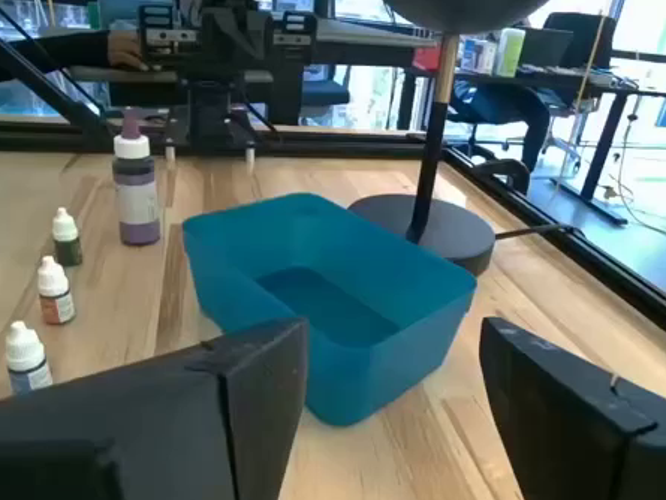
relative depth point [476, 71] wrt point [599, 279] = 2.204 meters
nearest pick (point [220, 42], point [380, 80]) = point [220, 42]
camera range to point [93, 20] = 2.838 meters
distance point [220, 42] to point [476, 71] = 2.481 meters
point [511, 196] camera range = 0.612 meters
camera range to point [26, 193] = 0.518 meters
